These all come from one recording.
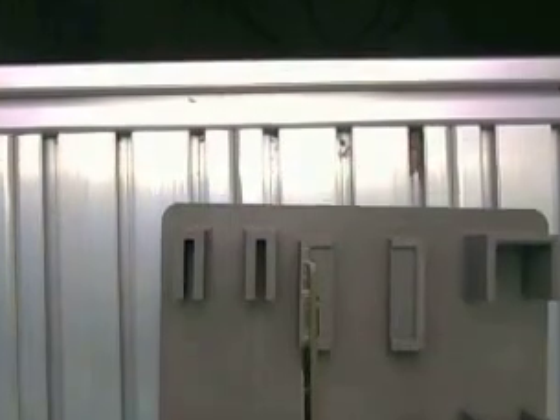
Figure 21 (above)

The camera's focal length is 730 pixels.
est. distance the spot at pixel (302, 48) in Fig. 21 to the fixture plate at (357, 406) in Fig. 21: 93.0 cm
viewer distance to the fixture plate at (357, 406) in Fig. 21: 38.3 cm
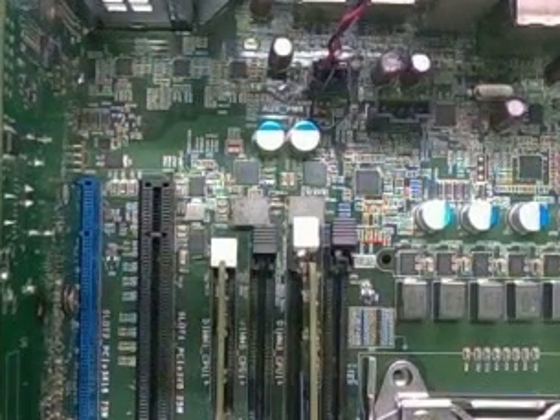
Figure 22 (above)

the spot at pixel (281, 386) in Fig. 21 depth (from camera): 38.2 cm
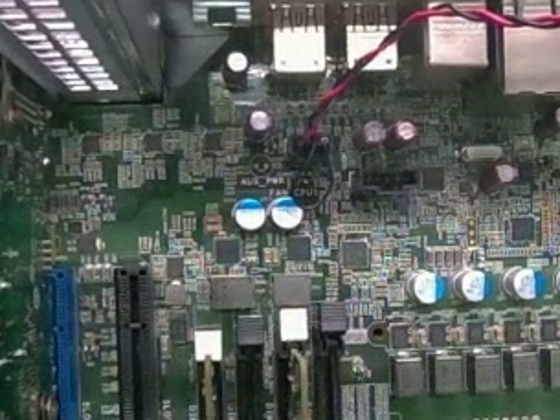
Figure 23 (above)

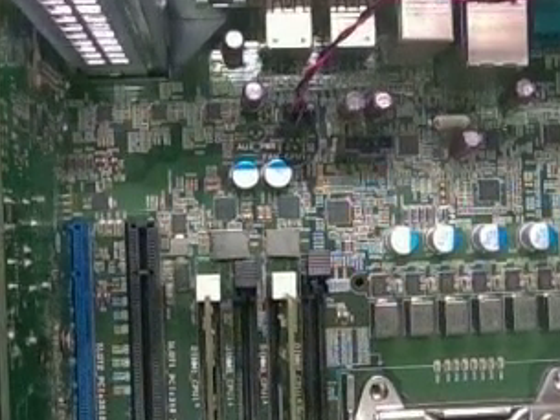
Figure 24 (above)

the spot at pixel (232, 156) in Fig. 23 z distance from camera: 19.3 cm
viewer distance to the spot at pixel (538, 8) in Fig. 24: 21.5 cm
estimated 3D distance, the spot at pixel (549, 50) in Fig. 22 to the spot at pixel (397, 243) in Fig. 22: 6.7 cm
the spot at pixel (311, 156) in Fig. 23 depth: 19.4 cm
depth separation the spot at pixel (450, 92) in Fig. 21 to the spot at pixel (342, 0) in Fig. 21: 83.9 cm
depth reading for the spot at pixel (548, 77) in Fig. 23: 17.0 cm
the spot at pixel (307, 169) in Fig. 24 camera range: 21.8 cm
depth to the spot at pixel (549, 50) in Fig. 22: 20.0 cm
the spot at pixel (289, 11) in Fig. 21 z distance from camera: 123.6 cm
